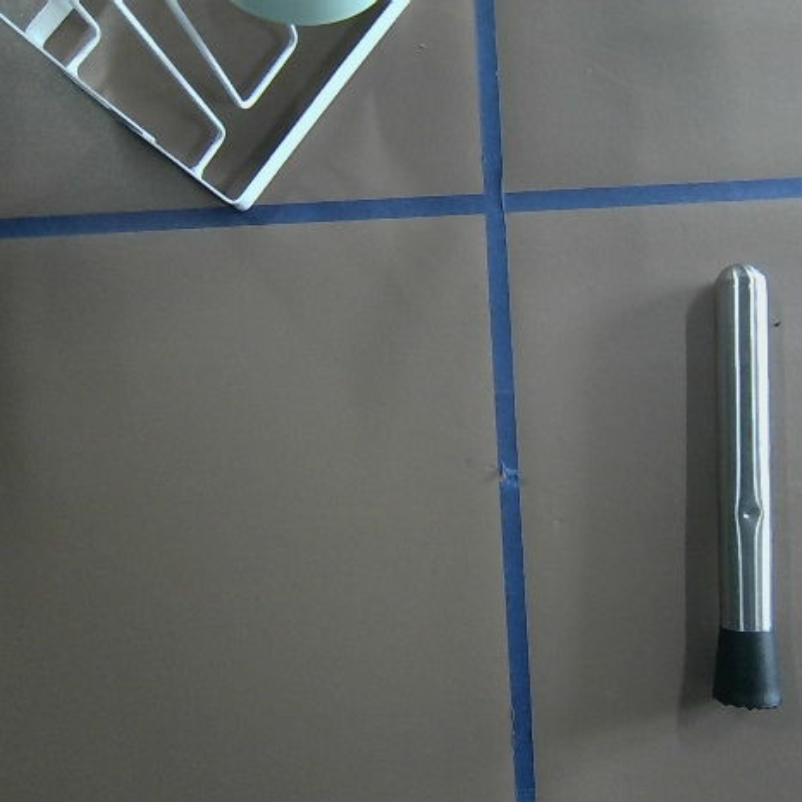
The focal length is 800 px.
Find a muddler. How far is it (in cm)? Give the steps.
Position in the image: (740, 484)
Edge pixels: (746, 265), (746, 708)
Span in the image = 708 − 265 = 443 px
Actual span ≈ 20.7 cm
Depth = focal length × actual span / span in the image = 800 × 20.7 / 443 = 37.4 cm
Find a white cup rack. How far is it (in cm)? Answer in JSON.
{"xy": [222, 88], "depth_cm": 38.8}
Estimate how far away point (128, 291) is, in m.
0.391
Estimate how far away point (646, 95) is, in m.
0.395
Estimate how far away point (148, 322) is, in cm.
39.1
